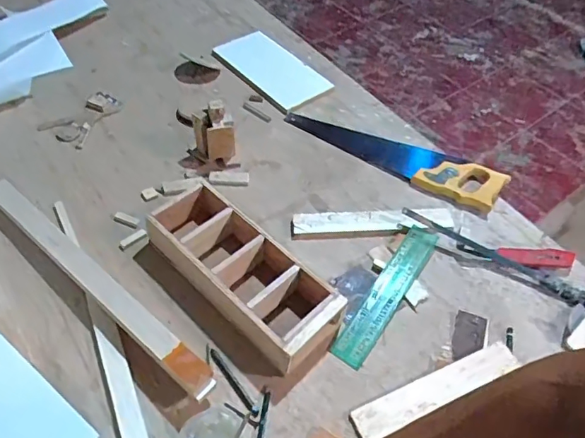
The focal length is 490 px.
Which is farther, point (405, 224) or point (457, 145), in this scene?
point (457, 145)

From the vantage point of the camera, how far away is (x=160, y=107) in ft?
3.10

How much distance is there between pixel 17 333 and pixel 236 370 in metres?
0.28

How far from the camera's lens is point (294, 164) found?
0.88 meters

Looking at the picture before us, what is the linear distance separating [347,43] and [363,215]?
1784mm

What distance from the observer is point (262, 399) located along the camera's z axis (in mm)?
607

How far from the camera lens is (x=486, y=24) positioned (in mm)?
2363

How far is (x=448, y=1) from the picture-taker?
2.52m

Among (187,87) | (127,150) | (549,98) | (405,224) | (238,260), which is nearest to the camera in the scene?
(238,260)

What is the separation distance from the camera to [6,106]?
0.94 meters

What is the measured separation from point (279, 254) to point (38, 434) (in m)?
0.35

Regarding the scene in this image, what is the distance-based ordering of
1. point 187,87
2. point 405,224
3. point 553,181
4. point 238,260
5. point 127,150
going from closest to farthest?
point 238,260
point 405,224
point 127,150
point 187,87
point 553,181

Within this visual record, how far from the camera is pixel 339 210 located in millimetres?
814

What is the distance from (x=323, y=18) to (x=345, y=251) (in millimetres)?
1943

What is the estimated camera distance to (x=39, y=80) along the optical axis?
100.2cm

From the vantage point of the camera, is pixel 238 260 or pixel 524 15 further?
pixel 524 15

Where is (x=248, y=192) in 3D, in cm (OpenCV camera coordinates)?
(-7.3, -4.4, 82.2)

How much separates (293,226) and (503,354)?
0.35 m

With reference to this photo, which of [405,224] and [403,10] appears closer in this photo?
[405,224]

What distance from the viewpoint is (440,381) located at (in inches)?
24.85

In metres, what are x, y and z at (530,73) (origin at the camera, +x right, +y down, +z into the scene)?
(1.013, -0.617, 2.102)

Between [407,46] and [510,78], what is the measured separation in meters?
0.47

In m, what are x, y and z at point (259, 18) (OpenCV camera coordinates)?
(-0.081, -0.496, 1.222)
